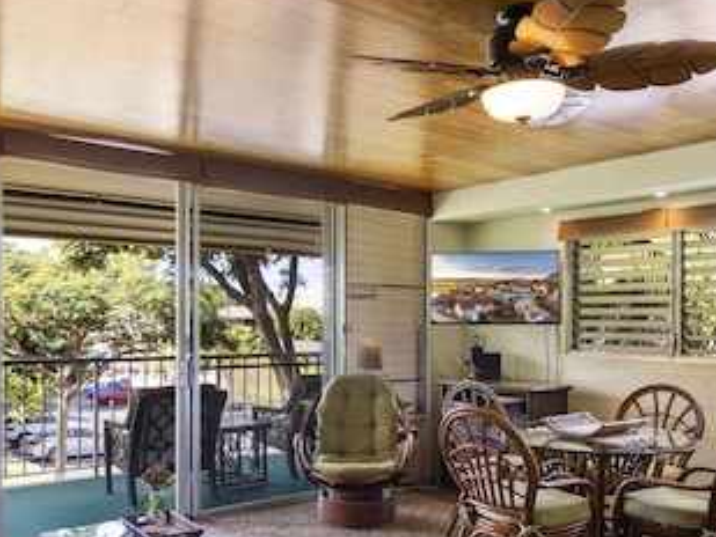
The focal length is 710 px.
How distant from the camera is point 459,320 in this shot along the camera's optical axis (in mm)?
6179

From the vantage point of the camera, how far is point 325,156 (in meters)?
4.89

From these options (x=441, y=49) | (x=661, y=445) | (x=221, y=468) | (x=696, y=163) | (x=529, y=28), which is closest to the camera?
(x=529, y=28)

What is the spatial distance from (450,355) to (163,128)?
3.36m

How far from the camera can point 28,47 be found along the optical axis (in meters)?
2.87

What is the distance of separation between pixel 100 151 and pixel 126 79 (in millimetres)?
1152

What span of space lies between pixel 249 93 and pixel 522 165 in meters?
2.36

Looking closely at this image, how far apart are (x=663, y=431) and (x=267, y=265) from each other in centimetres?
311

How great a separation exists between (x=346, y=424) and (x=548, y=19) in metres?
3.42

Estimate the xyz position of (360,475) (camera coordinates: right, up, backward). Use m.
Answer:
(0.00, -1.34, -4.54)

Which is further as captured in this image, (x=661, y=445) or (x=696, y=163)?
(x=696, y=163)

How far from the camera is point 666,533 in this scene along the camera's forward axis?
3381mm

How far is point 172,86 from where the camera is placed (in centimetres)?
339

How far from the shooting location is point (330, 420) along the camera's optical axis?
4950mm

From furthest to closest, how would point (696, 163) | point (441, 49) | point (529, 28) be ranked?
point (696, 163) → point (441, 49) → point (529, 28)

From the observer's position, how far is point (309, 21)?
2.67 m

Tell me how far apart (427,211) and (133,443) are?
121 inches

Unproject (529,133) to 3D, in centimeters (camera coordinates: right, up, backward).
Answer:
(98, 77, -429)

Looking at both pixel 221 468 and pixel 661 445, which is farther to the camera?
pixel 221 468

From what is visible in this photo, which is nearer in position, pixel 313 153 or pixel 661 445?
pixel 661 445

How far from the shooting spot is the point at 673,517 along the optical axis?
3.36m

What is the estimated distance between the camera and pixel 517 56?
246cm

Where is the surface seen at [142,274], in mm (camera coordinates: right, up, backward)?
(-2427, -75, -7833)
